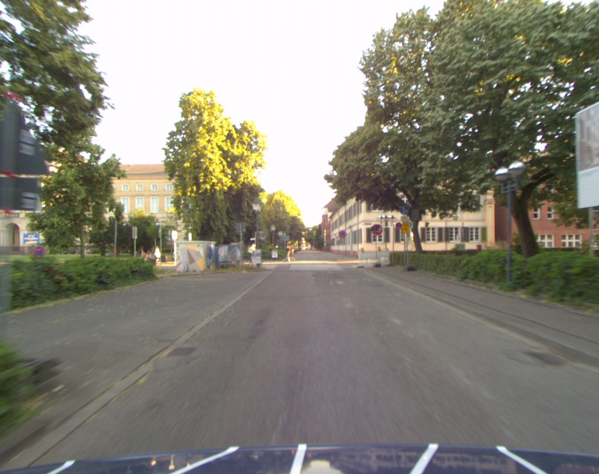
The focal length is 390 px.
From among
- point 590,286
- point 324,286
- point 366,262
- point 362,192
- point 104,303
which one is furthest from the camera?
point 366,262

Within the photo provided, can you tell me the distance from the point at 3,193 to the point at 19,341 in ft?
14.0

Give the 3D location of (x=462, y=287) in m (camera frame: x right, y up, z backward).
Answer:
(5.96, -1.84, -14.01)

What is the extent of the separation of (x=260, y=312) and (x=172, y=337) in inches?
123

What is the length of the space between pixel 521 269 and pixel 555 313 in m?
2.78

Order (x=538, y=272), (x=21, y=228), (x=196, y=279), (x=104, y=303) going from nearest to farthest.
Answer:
(x=21, y=228)
(x=538, y=272)
(x=104, y=303)
(x=196, y=279)

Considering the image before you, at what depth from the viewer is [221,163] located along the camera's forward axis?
46.3 meters

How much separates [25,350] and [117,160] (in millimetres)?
22352

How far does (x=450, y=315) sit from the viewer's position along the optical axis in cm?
941

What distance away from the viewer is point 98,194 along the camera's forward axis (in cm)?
2689

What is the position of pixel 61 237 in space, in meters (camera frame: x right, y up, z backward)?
(-14.35, -0.05, -23.49)

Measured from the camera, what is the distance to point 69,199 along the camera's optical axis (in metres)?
24.0

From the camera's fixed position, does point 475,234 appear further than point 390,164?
Yes

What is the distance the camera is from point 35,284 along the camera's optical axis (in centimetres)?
994

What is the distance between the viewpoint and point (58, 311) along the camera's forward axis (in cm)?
968

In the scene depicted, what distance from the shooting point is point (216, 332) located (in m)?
7.83

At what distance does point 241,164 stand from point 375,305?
39.0 meters

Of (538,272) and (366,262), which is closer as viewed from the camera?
(538,272)

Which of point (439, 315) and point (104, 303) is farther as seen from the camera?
point (104, 303)

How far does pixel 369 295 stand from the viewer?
13044 millimetres

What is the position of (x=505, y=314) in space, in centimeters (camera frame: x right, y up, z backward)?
(471, -178, -875)

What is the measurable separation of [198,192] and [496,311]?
42573 mm

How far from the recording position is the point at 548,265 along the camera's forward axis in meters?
9.82
